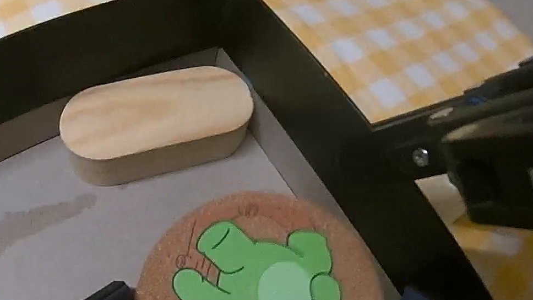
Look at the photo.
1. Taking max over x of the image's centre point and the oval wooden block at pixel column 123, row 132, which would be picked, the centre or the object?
The centre.
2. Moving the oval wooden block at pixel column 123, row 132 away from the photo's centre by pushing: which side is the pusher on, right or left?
Right.
